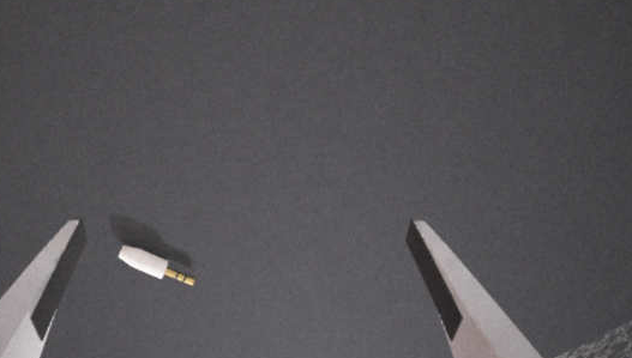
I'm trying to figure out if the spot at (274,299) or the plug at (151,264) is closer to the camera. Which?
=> The plug at (151,264).
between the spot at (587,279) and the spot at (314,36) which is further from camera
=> The spot at (587,279).
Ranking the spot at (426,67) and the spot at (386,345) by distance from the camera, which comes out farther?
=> The spot at (386,345).
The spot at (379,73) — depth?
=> 15 centimeters.
